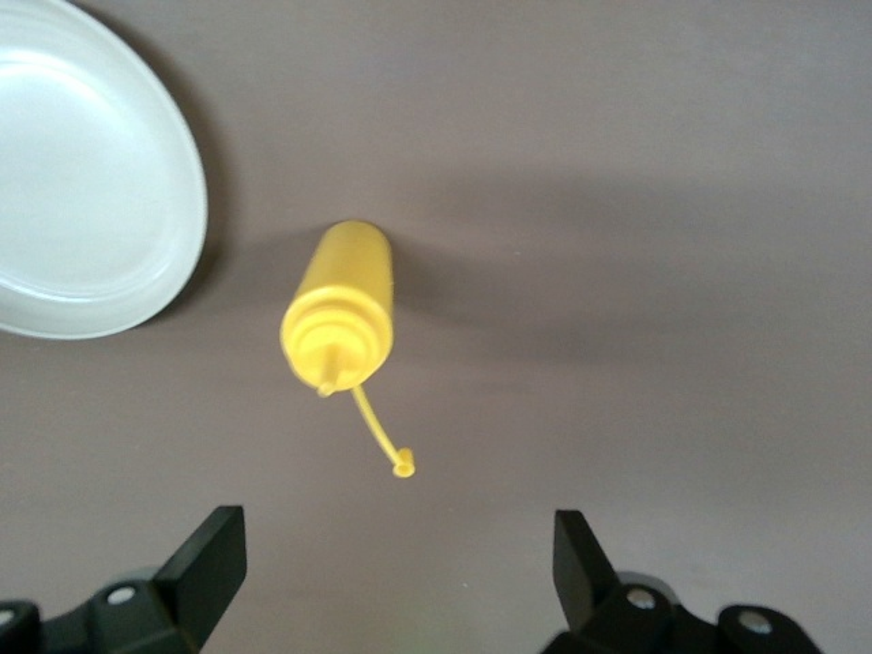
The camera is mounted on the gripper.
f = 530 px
Left/right direction to push the cream-white plate @ [101, 169] to the yellow squeeze bottle: right.
The vertical direction in the image that takes the gripper away from the cream-white plate @ [101, 169] is down.
Toward the yellow squeeze bottle, the cream-white plate @ [101, 169] must move in the image in this vertical direction: down.
Pushing the cream-white plate @ [101, 169] to the yellow squeeze bottle moves it, in depth from the camera, closer
